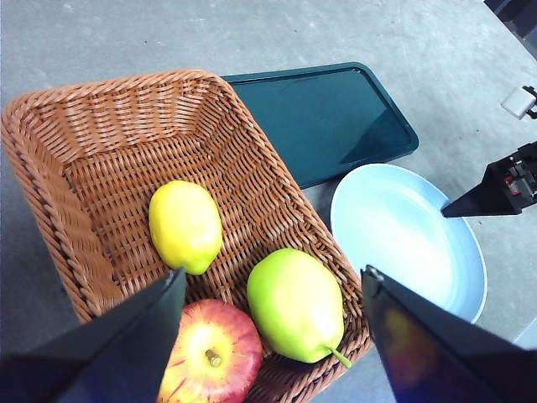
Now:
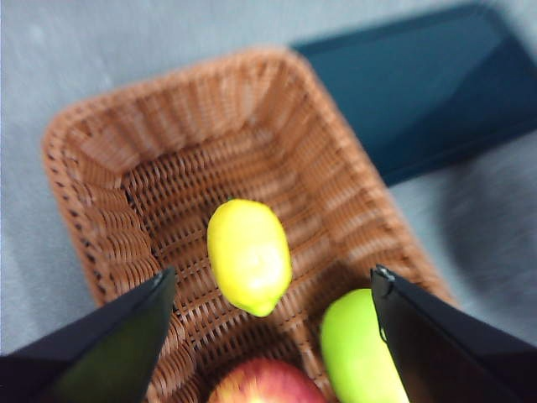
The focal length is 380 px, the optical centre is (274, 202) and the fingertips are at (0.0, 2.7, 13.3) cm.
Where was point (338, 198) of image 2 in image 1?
[257, 189]
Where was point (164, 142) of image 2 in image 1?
[106, 139]
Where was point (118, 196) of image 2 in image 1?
[63, 180]
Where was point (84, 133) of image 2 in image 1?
[37, 119]
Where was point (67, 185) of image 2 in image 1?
[25, 156]
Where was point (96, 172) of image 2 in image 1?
[45, 155]
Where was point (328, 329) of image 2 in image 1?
[255, 276]
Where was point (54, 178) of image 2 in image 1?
[13, 148]
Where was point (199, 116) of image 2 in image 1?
[138, 119]
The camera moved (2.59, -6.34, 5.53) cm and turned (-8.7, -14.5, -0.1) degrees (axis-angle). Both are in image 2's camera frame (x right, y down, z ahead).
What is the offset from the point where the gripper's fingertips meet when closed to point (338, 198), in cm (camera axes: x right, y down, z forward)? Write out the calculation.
In image 1: (257, 189)
Lens distortion: small
Without the rotation = (257, 189) rotated by (8.7, 14.5, 0.1) degrees = (355, 129)
Parallax in y = 129 − 198 = -69 px
Pixels from centre = 129 − 202 = -73 px
Depth = (focal length × move down − pixels from centre × move ahead) ÷ parallax = (380 × (-6.34) − (-73) × 5.53) ÷ (-69) = (-2409.2 − (-403.69)) ÷ (-69) = -2005.51 ÷ (-69) = 29.1 cm
Right of the camera = (x − centre x) × depth ÷ focal length = (338 − 274) × 29.1 ÷ 380 = 4.9 cm
Down from the camera = (y − centre y) × depth ÷ focal length = (198 − 202) × 29.1 ÷ 380 = -0.3 cm
Offset = (right, down, depth) − fingertips = (4.9, -0.3, 29.1) − (0.0, 2.7, 13.3) = (4.9, -3.0, 15.8) cm
Between the fingers? no
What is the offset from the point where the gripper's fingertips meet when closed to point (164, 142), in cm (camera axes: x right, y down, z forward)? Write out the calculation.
In image 1: (106, 139)
Lens distortion: small
Without the rotation = (106, 139) rotated by (8.7, 14.5, 0.1) degrees = (208, 84)
Parallax in y = 84 − 142 = -58 px
Pixels from centre = 84 − 202 = -118 px
Depth = (focal length × move down − pixels from centre × move ahead) ÷ parallax = (380 × (-6.34) − (-118) × 5.53) ÷ (-58) = (-2409.2 − (-652.54)) ÷ (-58) = -1756.66 ÷ (-58) = 30.3 cm
Right of the camera = (x − centre x) × depth ÷ focal length = (164 − 274) × 30.3 ÷ 380 = -8.8 cm
Down from the camera = (y − centre y) × depth ÷ focal length = (142 − 202) × 30.3 ÷ 380 = -4.8 cm
Offset = (right, down, depth) − fingertips = (-8.8, -4.8, 30.3) − (0.0, 2.7, 13.3) = (-8.8, -7.5, 17.0) cm
Between the fingers? no
